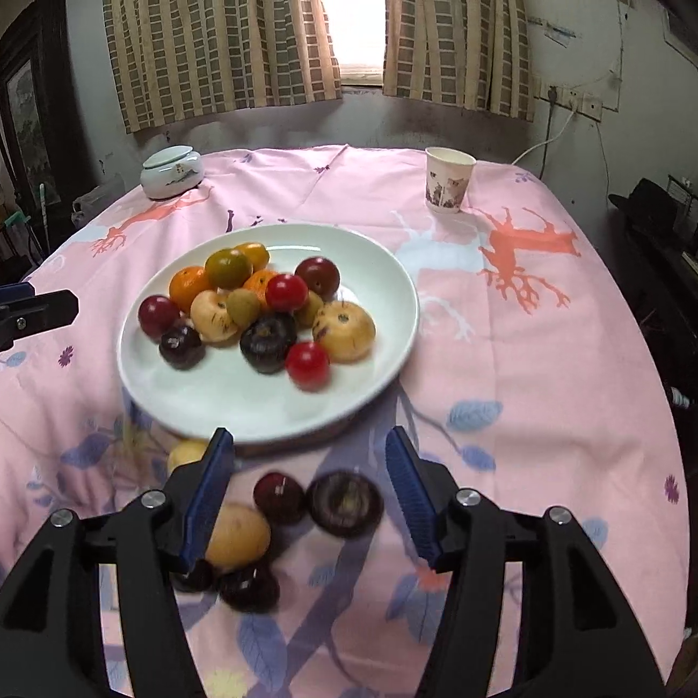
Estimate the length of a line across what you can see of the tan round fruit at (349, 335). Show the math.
True span: about 4.6 cm
Edges: (324, 306), (365, 354)
Apparent span = sqrt((365 - 324)^2 + (354 - 306)^2) = 63 px
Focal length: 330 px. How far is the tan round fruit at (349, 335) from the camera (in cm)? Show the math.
Depth = focal length * true span / apparent span = 330 * 4.6 / 63 = 24.1 cm
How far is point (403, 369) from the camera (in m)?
0.244
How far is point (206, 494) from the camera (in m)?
0.084
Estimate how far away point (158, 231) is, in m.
0.456
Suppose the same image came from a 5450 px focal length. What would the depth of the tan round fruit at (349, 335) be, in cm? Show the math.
Depth = focal length * true span / apparent span = 5450 * 4.6 / 63 = 397.9 cm
